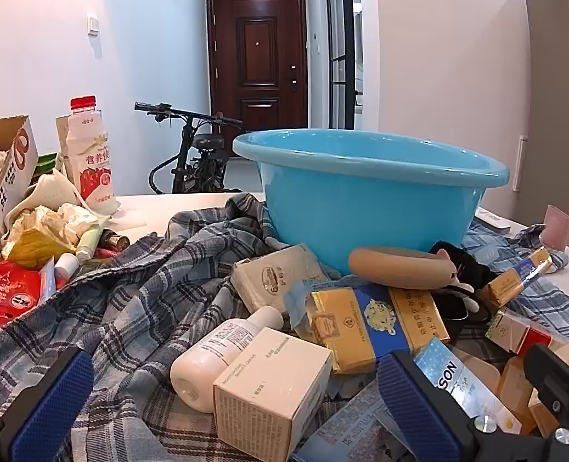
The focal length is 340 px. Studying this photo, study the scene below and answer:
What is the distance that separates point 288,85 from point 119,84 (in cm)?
271.0

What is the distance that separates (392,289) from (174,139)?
7.970 feet

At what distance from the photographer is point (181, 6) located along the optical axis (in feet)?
7.661

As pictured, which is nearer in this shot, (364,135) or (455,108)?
(364,135)

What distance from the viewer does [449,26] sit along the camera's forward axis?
1.316 meters

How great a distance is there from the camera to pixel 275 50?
11.765 ft

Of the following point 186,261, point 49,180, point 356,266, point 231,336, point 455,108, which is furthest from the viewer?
point 455,108

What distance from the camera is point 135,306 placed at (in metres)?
0.208

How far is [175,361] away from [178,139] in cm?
249.6

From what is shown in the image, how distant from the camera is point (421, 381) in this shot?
83 mm

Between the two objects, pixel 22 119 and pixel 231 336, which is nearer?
pixel 231 336

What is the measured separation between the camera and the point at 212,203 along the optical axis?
0.520 m

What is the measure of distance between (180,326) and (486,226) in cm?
48.0

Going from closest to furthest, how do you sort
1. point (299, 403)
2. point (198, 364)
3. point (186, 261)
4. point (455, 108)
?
point (299, 403)
point (198, 364)
point (186, 261)
point (455, 108)

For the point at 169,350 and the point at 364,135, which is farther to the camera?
the point at 364,135

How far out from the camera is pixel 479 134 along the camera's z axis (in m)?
1.540

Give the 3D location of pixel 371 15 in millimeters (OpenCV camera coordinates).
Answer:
(473, -1070, 1394)

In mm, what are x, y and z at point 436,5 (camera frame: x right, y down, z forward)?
(800, -1112, 1275)

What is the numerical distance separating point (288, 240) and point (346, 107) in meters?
2.377

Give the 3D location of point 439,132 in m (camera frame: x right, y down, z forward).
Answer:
(0.804, -0.503, 1.544)

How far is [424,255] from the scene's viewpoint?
0.247 metres

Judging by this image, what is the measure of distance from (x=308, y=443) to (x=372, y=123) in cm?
165.2

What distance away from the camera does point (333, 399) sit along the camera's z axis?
191mm
